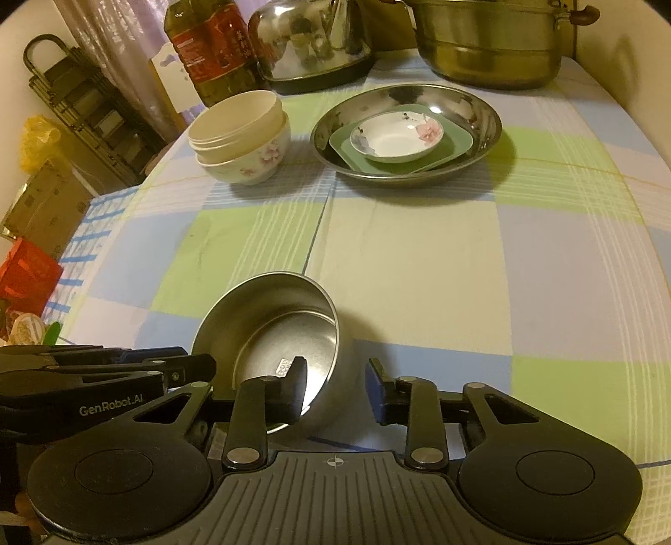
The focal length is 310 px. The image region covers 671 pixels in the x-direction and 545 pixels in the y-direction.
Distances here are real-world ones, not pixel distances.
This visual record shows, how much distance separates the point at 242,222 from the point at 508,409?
0.328m

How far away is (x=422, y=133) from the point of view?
0.323 m

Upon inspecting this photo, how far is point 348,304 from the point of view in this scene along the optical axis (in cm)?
24.6

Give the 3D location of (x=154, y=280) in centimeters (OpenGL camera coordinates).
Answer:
(-21.5, 1.2, -33.3)

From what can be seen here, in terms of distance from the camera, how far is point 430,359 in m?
0.204

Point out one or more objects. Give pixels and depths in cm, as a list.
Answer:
- steel bowl (273, 343): 24.1 cm
- steel dish (482, 138): 27.2 cm

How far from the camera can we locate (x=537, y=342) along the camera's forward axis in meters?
0.185

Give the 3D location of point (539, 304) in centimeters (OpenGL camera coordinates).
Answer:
(15.3, -1.0, -19.8)

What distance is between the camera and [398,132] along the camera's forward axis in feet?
1.106

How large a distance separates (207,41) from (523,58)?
546mm

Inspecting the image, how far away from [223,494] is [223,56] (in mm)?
674

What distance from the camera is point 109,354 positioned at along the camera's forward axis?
0.160 meters

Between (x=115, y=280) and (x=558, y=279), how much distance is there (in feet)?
1.665

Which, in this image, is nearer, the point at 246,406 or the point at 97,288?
the point at 246,406

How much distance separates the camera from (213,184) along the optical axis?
1.334ft

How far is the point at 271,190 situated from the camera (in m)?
0.361

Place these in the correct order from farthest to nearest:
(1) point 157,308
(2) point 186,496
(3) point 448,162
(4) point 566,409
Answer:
1. (1) point 157,308
2. (3) point 448,162
3. (4) point 566,409
4. (2) point 186,496

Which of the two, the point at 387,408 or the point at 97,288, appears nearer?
the point at 387,408
